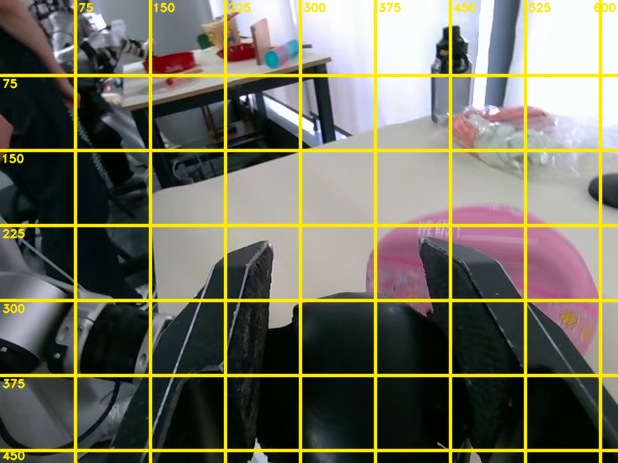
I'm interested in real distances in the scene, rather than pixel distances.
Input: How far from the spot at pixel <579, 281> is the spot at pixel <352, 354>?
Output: 0.242 meters.
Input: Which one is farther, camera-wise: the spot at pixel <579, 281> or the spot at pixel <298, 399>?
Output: The spot at pixel <579, 281>.
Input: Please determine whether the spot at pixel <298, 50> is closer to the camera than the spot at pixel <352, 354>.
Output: No.
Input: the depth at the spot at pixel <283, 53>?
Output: 1.461 meters.
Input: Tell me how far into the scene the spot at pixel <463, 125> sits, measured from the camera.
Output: 0.681 meters.
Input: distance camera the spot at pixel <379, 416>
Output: 0.067 meters.
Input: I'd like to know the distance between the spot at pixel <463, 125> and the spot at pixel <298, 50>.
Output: 1.077 meters.
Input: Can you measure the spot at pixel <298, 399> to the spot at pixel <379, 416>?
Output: 0.016 meters.
